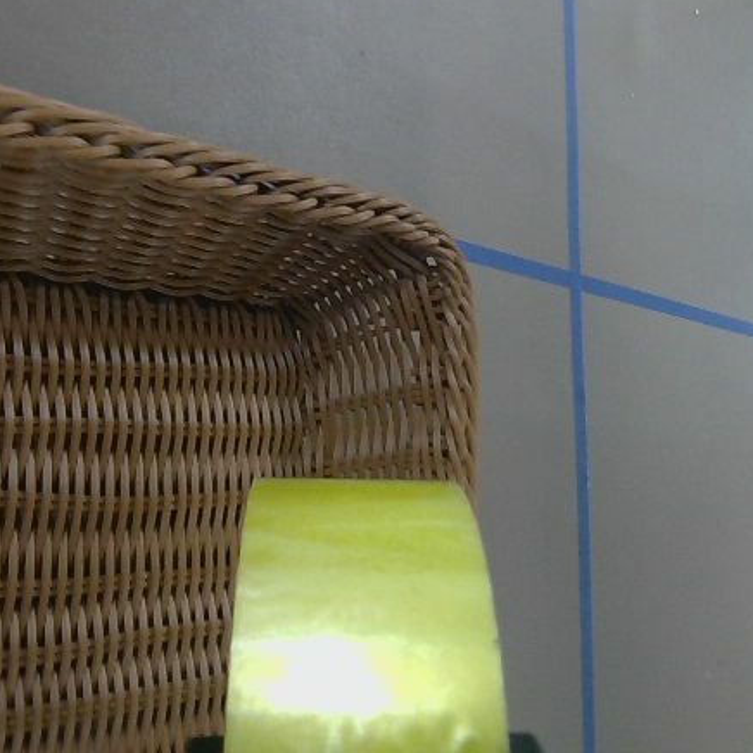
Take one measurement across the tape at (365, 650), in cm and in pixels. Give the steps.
Actual size ≈ 5.0 cm
Edge pixels: (235, 615), (493, 615)
Size in pixels = 493 − 235 = 258 px
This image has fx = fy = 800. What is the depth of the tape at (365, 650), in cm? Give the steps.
Distance from the camera = focal length × actual size ÷ size in pixels = 800 × 5.0 ÷ 258 = 15.5 cm
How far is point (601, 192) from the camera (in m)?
0.486
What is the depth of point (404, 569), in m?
0.158
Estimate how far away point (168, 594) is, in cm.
27.2
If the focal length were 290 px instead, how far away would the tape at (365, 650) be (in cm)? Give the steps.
Distance from the camera = focal length × actual size ÷ size in pixels = 290 × 5.0 ÷ 258 = 5.6 cm
